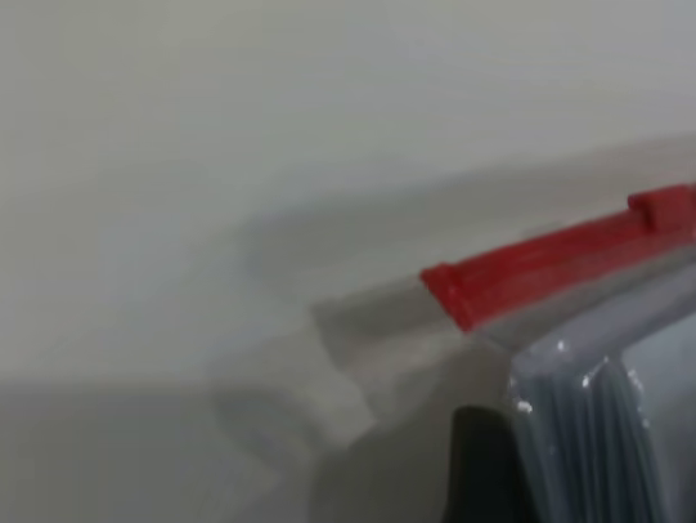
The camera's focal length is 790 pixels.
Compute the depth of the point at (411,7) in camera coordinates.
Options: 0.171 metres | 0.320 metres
0.171 metres
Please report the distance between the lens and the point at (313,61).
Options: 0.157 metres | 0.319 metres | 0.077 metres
0.157 metres
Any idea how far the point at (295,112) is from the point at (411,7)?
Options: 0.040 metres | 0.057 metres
0.040 metres
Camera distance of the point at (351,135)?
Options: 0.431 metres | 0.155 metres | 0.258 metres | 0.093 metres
0.155 metres
